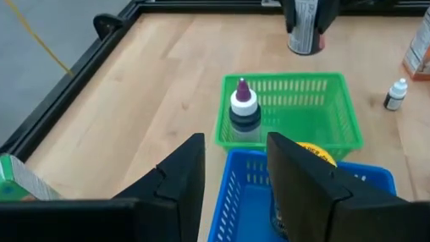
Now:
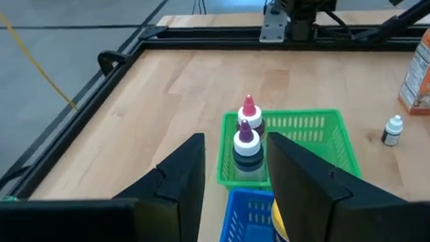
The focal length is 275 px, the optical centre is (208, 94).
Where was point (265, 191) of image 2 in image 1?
[262, 152]
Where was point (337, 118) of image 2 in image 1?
[340, 81]
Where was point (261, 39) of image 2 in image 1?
[263, 3]
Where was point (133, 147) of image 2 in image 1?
[131, 111]
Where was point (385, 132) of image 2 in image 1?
[388, 96]
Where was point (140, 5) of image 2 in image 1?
out of view
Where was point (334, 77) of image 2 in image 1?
[338, 42]
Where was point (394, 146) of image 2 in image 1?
[396, 111]
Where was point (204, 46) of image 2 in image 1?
[204, 10]
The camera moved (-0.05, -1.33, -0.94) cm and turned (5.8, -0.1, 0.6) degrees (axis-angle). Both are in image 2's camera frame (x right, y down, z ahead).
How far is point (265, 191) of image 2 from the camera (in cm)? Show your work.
In image 1: (262, 152)
Lens distortion: small
With the camera's turn undone = (262, 152) rotated by (-5.8, 0.1, -0.6) degrees = (265, 181)
Parallax in y = 181 - 191 = -10 px
Pixels from centre = 181 - 94 = 87 px
Depth = (focal length · move down - pixels from centre · move ahead) / parallax = (275 · (-1.33) - 87 · (-0.94)) / (-10) = (-365.75 - (-81.78)) / (-10) = -283.97 / (-10) = 28.4 cm
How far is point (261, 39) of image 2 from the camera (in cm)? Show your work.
In image 1: (263, 3)
Lens distortion: small
With the camera's turn undone = (263, 3) rotated by (-5.8, 0.1, -0.6) degrees = (261, 32)
Parallax in y = 32 - 39 = -7 px, too small to triangulate
Depth ≈ 57.2 cm
